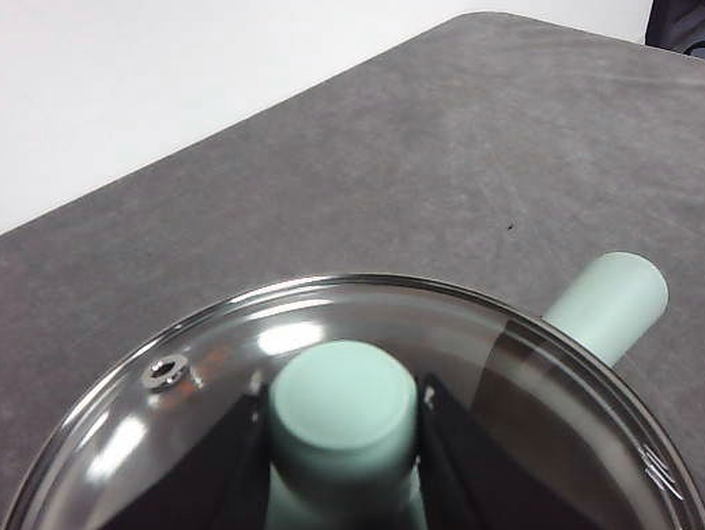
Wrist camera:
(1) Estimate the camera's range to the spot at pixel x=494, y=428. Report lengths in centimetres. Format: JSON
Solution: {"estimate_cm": 17.9}
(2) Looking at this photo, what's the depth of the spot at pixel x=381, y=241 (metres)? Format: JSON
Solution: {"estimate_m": 0.448}
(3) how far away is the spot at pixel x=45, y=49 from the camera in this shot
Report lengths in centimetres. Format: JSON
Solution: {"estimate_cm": 43.8}
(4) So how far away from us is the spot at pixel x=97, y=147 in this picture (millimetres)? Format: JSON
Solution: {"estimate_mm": 500}
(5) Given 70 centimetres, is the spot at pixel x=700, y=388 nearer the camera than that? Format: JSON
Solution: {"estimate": true}
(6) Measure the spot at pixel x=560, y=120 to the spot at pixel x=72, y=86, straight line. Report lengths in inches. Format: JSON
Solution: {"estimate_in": 16.3}
